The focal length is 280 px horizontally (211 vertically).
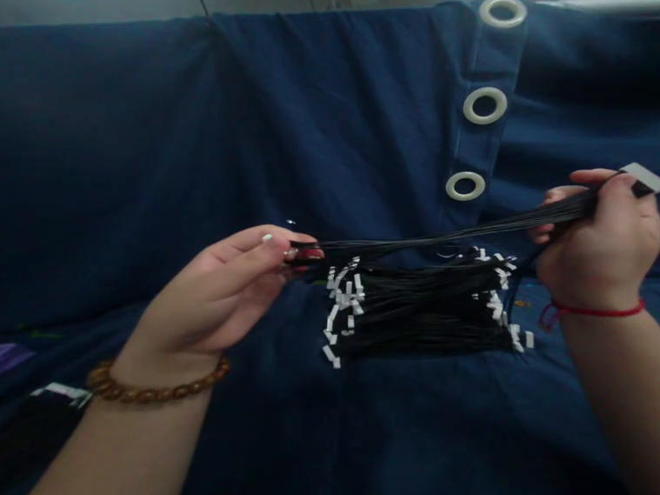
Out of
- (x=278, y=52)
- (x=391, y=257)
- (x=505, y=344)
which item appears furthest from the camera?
(x=391, y=257)

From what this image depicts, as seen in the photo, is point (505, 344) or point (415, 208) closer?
point (505, 344)

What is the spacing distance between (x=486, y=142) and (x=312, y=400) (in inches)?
22.38

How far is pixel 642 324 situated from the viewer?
0.479 ft

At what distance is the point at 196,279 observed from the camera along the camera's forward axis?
0.578 ft

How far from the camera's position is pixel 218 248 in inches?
7.98

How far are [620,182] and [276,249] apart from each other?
0.226 m

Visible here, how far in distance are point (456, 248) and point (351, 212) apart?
0.244 m

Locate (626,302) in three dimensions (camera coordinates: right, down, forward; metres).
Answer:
(0.182, 0.047, 0.145)

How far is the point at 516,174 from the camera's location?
1.458 feet

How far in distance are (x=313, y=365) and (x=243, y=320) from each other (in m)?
0.265

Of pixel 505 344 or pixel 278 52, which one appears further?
pixel 278 52

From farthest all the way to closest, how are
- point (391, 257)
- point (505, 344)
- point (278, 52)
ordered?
1. point (391, 257)
2. point (278, 52)
3. point (505, 344)

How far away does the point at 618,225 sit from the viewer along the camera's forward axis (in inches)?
5.46

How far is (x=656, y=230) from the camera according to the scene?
0.137 m

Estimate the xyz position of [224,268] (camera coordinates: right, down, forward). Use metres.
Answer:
(-0.058, 0.015, 0.172)

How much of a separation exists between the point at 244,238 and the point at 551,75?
572 millimetres

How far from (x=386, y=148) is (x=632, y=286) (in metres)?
0.425

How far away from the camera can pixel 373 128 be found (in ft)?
1.472

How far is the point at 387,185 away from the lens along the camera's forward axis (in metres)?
0.496

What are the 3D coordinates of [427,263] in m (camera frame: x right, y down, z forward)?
(0.204, 0.046, 0.559)

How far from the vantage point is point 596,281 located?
149 mm
